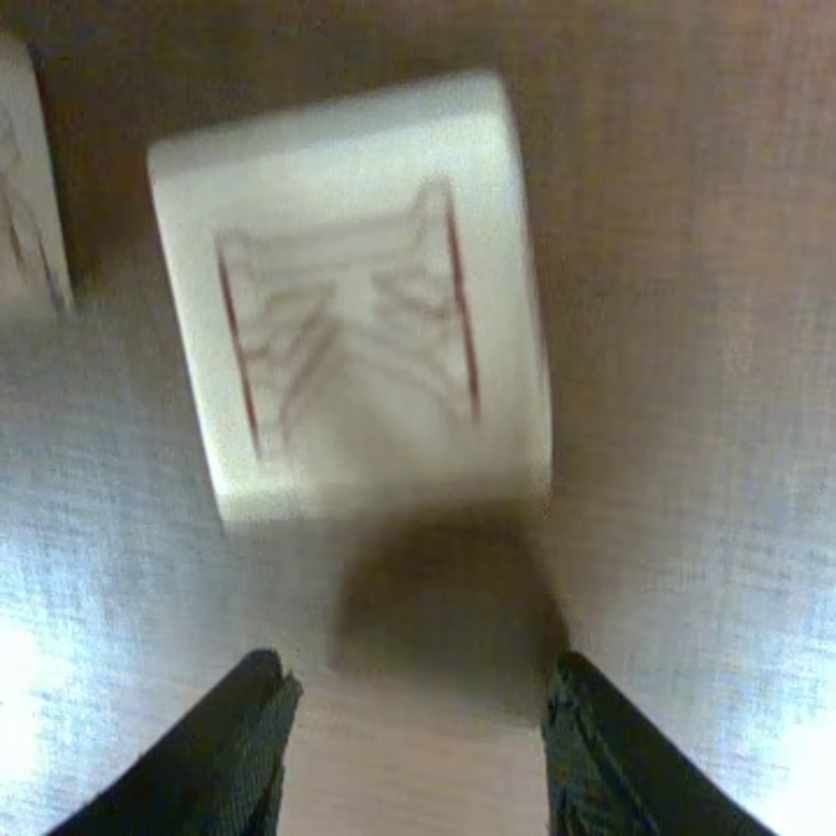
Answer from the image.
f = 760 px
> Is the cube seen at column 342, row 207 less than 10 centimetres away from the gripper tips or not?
yes
